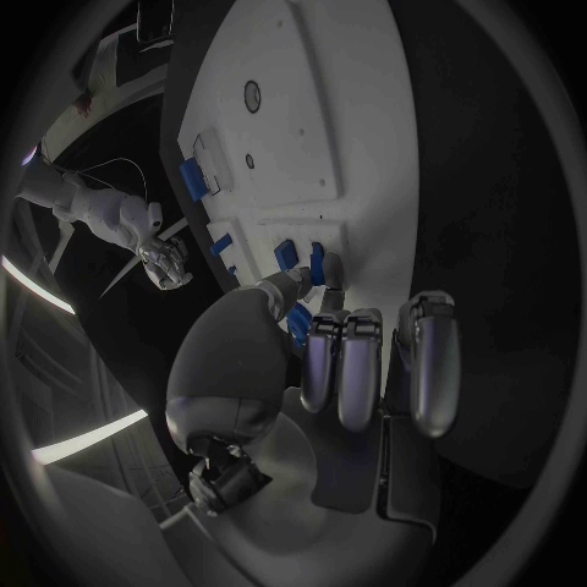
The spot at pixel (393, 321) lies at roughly 132 mm from the camera.
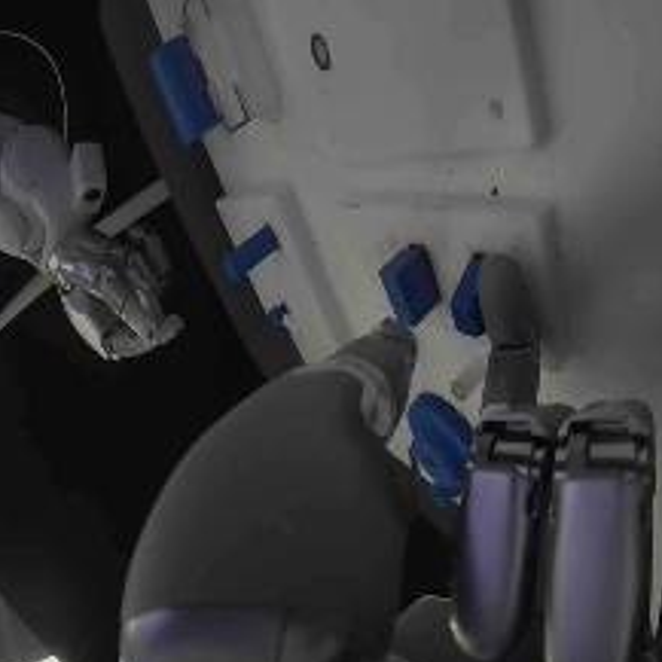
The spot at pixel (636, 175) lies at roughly 82 mm from the camera.
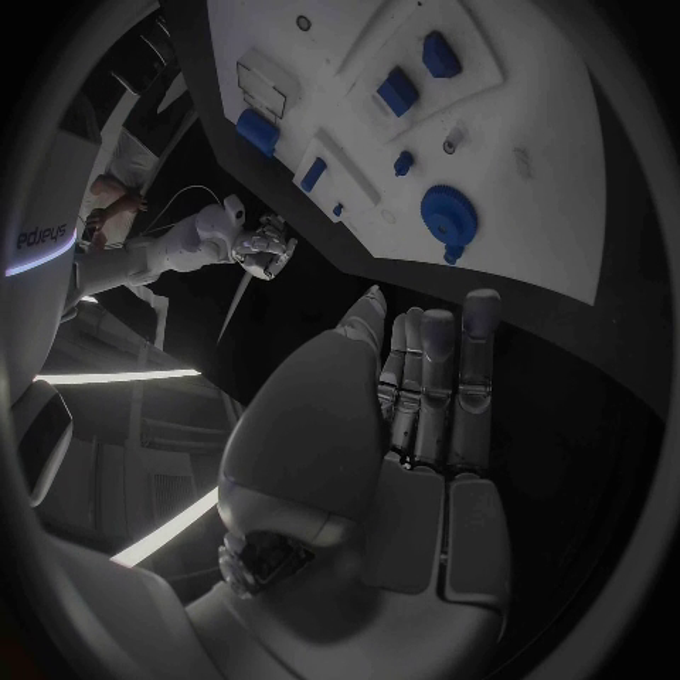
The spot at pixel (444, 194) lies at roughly 141 mm from the camera.
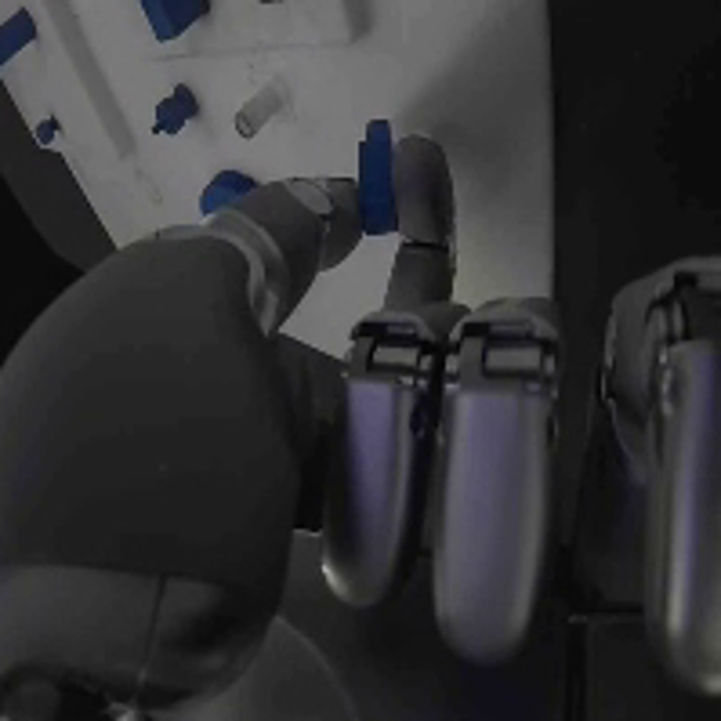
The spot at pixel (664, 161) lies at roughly 113 mm from the camera.
